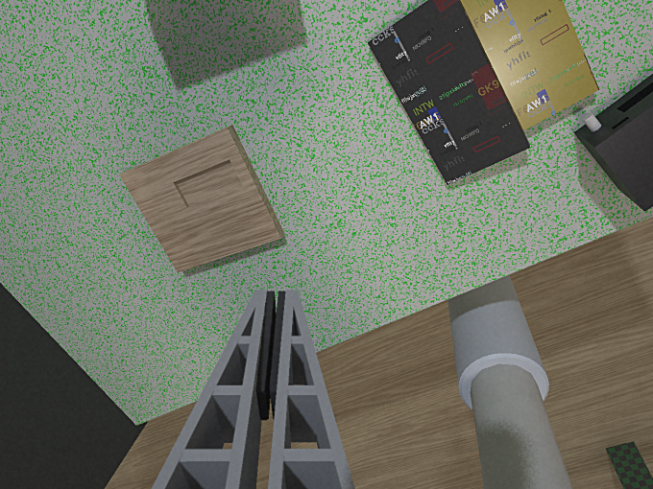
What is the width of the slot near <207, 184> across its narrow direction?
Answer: about 27 mm
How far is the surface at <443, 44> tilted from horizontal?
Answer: about 11°
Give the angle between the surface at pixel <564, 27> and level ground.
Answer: about 0°
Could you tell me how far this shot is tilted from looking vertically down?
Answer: about 27°
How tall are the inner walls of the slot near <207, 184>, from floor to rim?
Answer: about 5 mm
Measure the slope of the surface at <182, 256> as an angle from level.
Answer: about 0°
